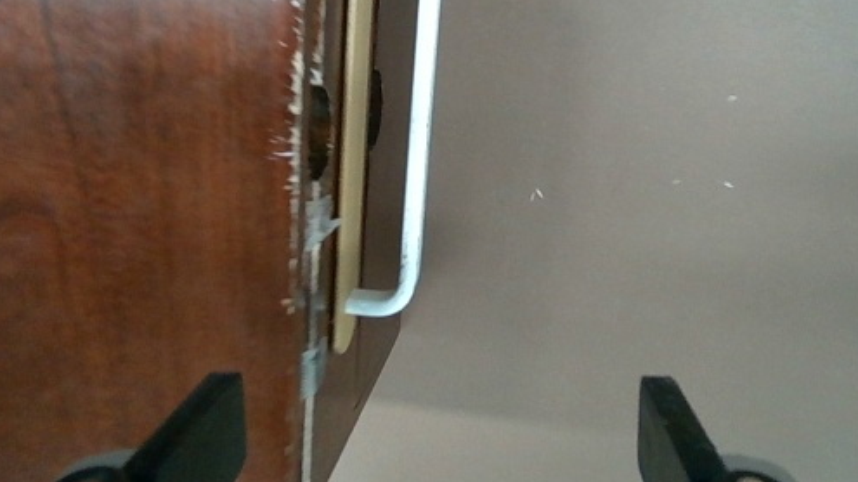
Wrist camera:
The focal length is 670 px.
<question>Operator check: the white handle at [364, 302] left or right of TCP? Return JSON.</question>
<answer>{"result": "left"}</answer>
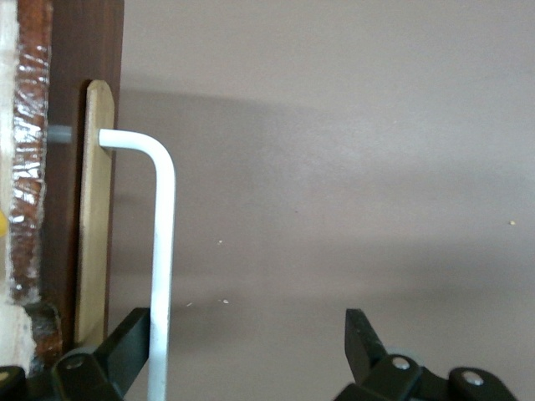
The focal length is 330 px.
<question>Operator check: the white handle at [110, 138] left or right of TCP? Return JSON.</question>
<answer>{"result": "left"}</answer>
